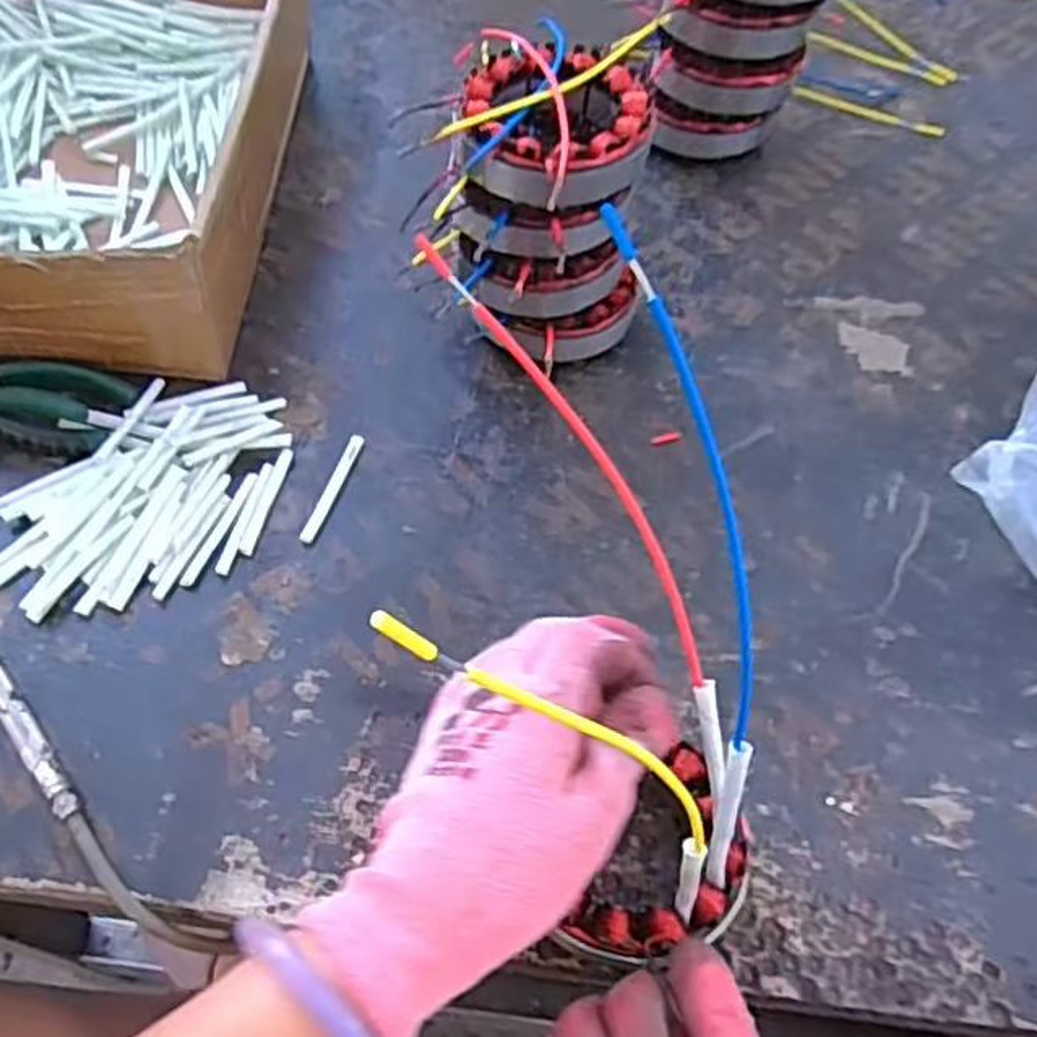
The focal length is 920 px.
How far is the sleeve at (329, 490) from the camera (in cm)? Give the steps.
Opposite edges: (361, 435), (304, 546)
Actual size ≈ 6.2 cm
Apparent size = √((361 − 304)² + (546 − 435)²) = 125 px
Distance from the camera = focal length × actual size ÷ apparent size = 920 × 6.2 ÷ 125 = 45.6 cm
